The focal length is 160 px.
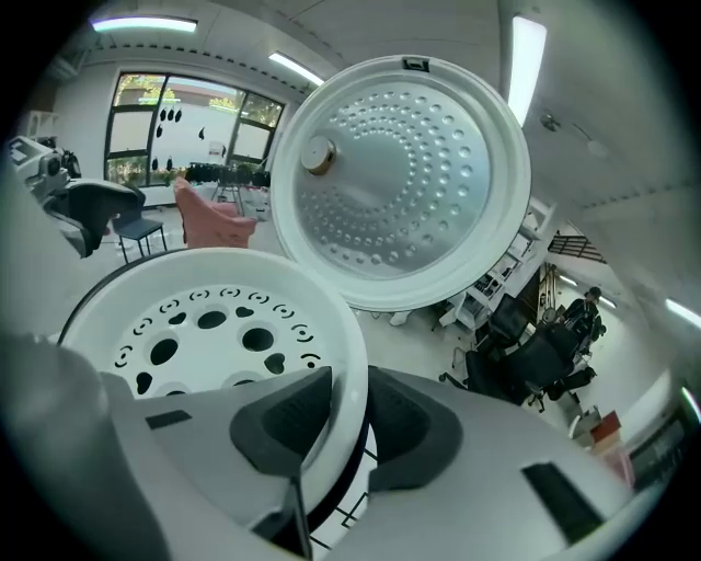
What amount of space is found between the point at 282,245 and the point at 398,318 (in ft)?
5.95

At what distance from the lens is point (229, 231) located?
1.17m

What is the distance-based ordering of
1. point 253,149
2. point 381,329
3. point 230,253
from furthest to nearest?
point 253,149 > point 381,329 > point 230,253

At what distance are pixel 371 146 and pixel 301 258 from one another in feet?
0.46

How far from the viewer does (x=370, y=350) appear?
1506mm

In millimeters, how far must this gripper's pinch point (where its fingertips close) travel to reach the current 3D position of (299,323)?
55

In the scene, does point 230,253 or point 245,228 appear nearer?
point 230,253

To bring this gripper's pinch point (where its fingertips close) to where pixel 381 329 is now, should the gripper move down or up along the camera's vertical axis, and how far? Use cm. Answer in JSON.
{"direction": "down", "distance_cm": 43.6}

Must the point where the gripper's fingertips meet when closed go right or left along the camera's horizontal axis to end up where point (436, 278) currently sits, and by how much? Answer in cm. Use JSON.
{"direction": "right", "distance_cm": 7.8}

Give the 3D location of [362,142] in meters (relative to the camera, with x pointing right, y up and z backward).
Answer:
(0.011, 0.140, -0.133)

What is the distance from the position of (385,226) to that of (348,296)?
76mm

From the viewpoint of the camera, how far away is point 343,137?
13.9cm

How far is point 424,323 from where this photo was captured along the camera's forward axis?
83.08 inches

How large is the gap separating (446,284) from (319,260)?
0.13m

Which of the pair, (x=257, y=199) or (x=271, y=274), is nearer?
(x=271, y=274)

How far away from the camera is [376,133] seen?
0.404ft

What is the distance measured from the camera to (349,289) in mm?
168

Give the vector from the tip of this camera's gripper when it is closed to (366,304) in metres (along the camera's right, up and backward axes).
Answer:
(0.022, 0.035, -0.051)

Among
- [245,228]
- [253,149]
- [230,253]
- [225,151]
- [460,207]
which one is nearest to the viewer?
[460,207]

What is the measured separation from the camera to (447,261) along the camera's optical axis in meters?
0.12

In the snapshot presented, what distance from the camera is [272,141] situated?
278.3 cm

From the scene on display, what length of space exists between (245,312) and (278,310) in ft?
0.12

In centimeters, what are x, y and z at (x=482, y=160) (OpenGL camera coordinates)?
(10.2, 9.7, -8.9)

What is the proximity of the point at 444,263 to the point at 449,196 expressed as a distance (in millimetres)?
55

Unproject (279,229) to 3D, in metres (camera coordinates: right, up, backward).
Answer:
(-0.091, 0.071, -0.196)

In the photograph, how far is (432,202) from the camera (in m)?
0.12

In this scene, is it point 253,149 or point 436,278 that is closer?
point 436,278
